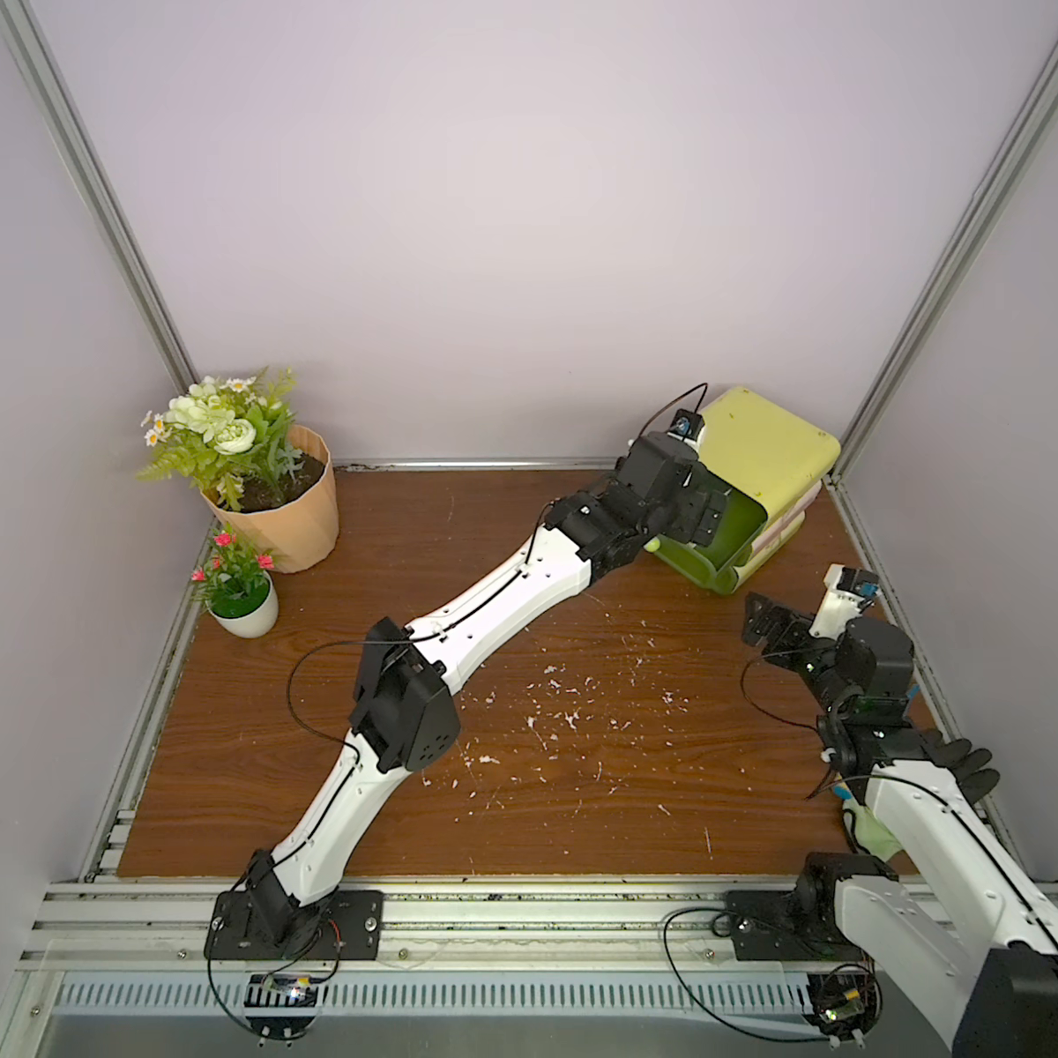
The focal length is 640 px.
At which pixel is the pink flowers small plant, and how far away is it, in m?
(234, 581), 0.954 m
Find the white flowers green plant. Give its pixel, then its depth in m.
(234, 437), 0.844 m
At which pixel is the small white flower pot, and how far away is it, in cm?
(257, 622), 94.9 cm
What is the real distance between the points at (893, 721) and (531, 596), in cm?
39.0
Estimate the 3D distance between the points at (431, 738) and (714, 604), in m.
0.63
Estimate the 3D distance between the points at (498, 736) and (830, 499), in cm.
77.7
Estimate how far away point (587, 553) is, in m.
0.60
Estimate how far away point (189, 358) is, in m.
1.08
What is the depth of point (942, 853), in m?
0.49
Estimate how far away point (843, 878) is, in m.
0.64
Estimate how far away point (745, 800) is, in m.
0.84
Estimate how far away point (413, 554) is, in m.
1.11
